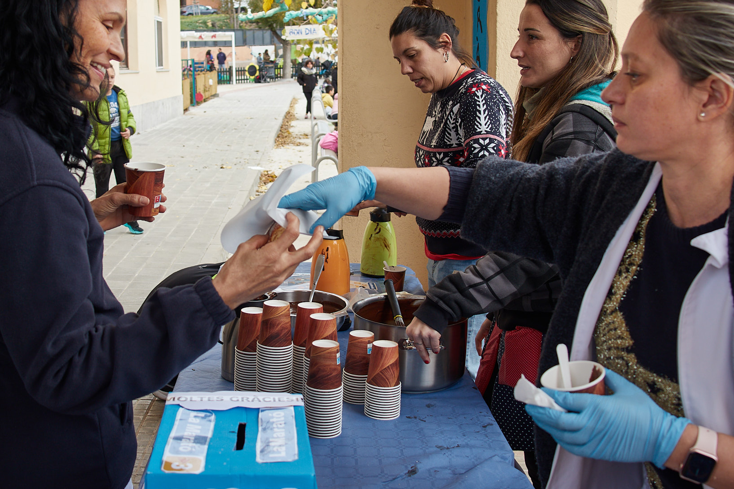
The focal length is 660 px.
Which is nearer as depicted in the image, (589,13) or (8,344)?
(8,344)

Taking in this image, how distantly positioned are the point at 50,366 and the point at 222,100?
26423 mm

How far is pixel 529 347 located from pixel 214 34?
104 ft

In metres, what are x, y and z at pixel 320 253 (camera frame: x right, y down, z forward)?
(-0.17, 0.03, 2.47)

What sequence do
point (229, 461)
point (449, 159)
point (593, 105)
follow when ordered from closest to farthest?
1. point (229, 461)
2. point (593, 105)
3. point (449, 159)

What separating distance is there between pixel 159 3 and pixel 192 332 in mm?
18855

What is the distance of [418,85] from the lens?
3265 mm

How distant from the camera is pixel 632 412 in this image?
109cm

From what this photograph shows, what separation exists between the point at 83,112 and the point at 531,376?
5.03ft

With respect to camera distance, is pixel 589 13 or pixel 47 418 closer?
pixel 47 418

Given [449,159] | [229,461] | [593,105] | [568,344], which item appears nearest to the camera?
[229,461]

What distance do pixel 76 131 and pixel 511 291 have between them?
4.24 ft

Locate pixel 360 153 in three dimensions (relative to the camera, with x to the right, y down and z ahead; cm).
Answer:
(-5, -73, 532)

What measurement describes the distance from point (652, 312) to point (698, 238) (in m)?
0.18

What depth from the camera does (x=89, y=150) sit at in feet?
5.26

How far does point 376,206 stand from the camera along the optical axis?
2912 mm

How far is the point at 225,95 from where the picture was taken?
95.0ft

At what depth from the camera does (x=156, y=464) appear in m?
1.13

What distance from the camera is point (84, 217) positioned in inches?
47.8

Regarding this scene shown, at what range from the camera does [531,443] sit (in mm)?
2224

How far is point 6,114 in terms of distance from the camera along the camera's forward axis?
121cm

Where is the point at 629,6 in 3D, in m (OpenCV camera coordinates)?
(1.42, -1.29, 3.58)

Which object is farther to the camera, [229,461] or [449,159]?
[449,159]
